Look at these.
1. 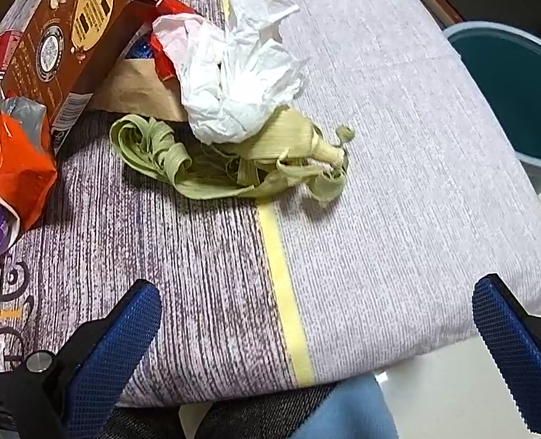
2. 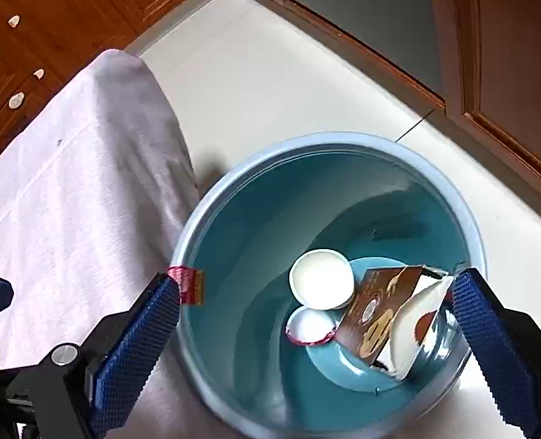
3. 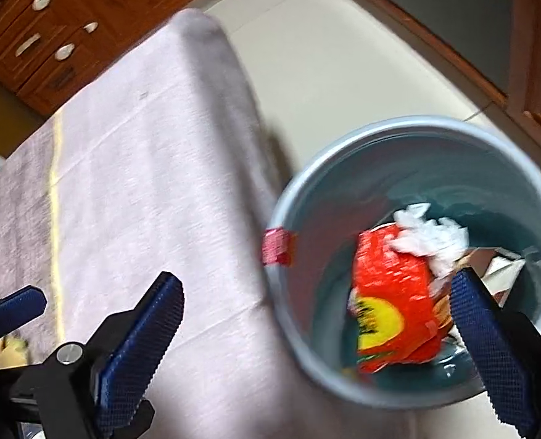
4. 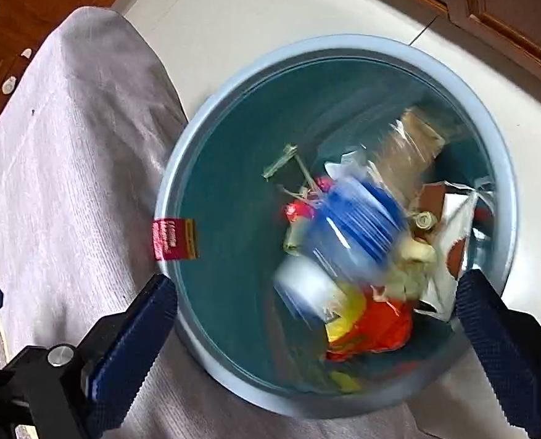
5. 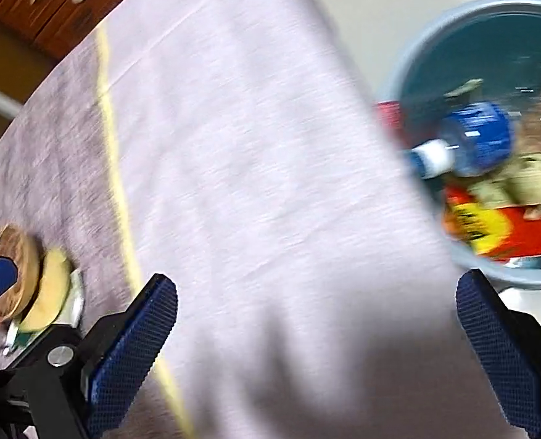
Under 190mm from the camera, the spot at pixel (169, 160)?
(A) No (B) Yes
A
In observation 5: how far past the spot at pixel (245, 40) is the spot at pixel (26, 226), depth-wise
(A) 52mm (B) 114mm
B
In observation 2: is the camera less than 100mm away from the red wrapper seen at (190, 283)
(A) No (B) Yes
A
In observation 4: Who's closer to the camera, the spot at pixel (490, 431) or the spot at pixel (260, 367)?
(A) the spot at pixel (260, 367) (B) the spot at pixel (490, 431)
A
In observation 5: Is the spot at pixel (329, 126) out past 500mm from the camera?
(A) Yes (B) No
B
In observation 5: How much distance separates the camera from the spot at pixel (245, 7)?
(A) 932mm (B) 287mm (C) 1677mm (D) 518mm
B
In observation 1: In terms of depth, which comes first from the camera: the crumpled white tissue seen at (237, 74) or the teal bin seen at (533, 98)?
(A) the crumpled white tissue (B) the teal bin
A
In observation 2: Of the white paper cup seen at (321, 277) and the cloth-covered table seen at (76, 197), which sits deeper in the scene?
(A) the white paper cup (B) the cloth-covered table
A
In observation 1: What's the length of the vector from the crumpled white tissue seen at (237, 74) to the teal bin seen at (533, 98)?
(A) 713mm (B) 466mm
B
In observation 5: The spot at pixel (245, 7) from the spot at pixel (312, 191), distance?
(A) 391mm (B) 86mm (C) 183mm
C
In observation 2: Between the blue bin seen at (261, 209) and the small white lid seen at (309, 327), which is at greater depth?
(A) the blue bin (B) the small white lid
B
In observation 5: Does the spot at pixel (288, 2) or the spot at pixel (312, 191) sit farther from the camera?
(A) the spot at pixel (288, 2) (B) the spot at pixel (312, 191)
A
